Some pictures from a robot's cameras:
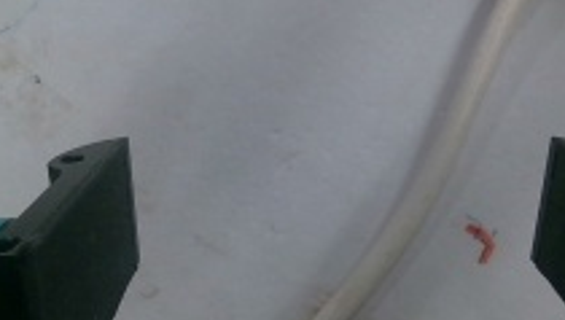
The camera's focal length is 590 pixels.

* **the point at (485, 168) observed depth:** 0.163 metres
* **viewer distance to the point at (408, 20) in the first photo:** 0.170 metres
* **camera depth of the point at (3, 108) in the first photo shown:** 0.182 metres
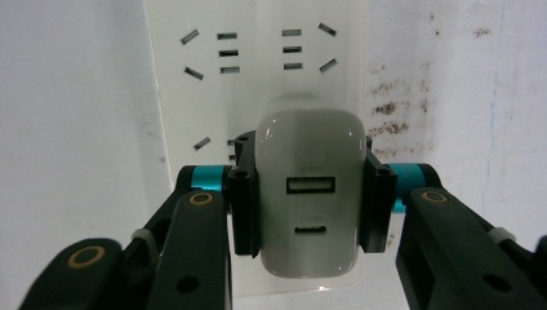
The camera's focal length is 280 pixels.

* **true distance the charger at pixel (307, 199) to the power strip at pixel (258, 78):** 0.054 metres
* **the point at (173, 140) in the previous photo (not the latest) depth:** 0.174 metres
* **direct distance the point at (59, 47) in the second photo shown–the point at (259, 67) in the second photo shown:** 0.099 metres
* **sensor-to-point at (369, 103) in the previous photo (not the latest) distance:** 0.168 metres
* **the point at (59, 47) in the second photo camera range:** 0.132 metres
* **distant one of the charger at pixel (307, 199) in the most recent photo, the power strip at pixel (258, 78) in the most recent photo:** the power strip
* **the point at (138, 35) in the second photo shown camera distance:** 0.133 metres
